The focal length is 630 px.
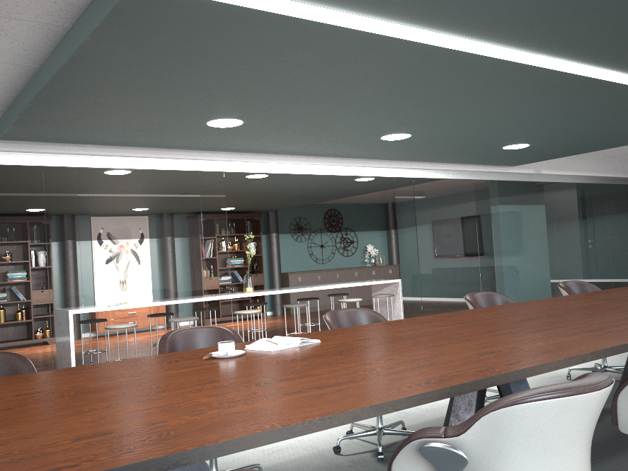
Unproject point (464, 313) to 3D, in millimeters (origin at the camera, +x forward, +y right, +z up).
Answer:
(3569, 850, -441)

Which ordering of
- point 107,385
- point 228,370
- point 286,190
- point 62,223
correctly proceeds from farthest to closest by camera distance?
point 286,190, point 62,223, point 228,370, point 107,385

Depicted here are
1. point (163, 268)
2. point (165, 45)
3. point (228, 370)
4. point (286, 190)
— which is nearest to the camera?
point (228, 370)

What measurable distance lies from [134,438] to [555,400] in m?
0.91

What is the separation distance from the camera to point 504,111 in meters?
4.52

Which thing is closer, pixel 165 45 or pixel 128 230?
pixel 165 45

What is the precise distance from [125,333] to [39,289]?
738 millimetres

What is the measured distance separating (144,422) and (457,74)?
8.77 ft

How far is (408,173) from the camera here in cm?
679

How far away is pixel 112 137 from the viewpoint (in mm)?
4527

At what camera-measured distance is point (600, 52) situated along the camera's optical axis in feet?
10.7

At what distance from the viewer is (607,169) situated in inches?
353

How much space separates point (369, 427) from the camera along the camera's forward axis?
3547mm

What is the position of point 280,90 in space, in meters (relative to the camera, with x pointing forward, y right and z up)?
(3.56, -0.19, 0.82)

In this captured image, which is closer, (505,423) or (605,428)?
(505,423)

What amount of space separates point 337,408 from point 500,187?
21.8 feet

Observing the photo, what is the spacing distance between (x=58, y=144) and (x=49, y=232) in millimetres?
658

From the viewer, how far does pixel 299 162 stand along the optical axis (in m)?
5.87

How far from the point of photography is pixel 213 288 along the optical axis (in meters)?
5.38

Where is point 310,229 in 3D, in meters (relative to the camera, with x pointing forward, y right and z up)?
(13.18, -0.08, 0.13)

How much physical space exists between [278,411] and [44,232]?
144 inches

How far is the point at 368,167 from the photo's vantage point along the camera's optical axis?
6.46 meters

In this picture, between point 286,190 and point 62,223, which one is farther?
point 286,190
